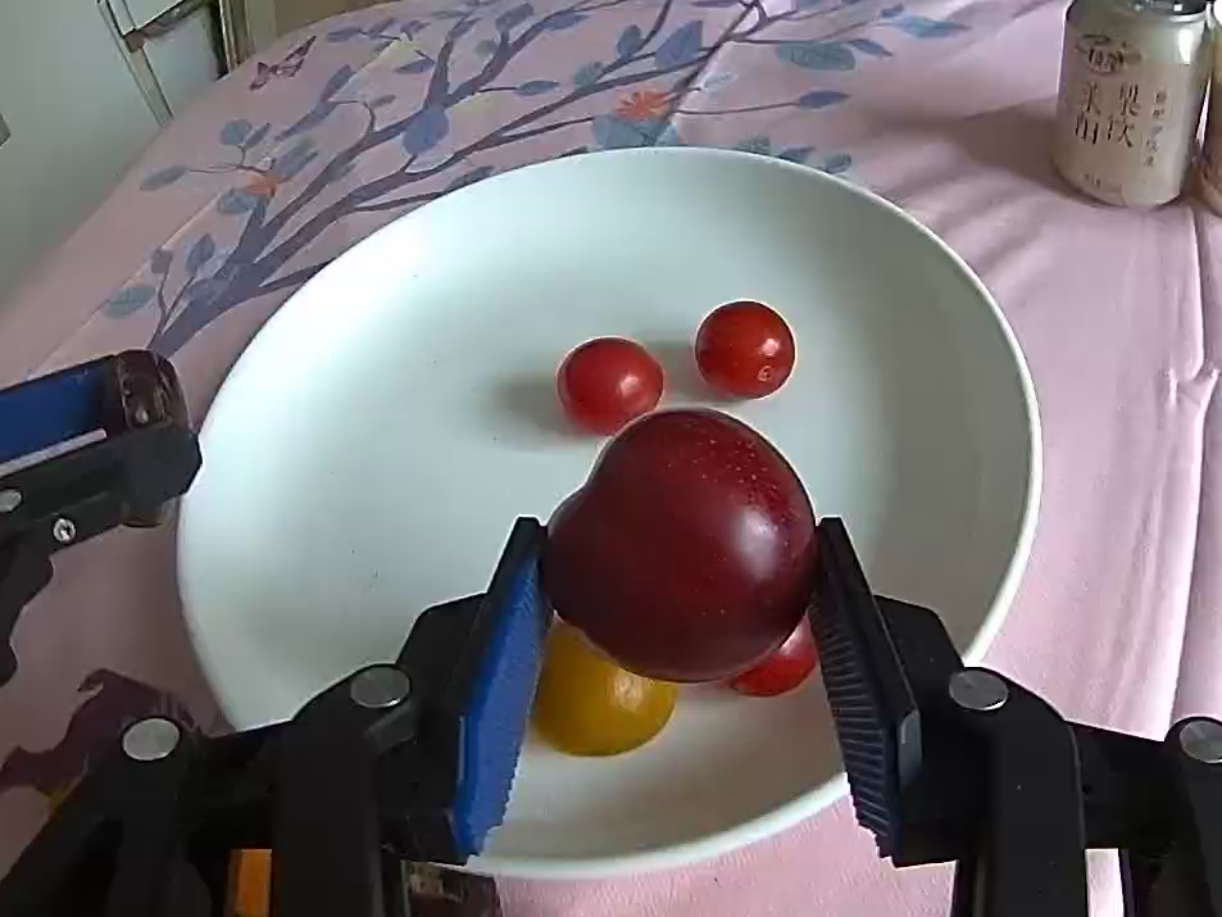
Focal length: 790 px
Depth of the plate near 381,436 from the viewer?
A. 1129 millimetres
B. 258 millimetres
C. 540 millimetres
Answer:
B
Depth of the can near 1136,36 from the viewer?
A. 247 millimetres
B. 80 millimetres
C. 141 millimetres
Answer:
A
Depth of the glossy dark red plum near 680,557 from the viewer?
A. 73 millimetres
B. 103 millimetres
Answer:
B
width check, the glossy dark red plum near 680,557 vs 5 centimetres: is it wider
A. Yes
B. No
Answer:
B
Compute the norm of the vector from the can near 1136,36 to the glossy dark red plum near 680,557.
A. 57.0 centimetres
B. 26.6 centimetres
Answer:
B
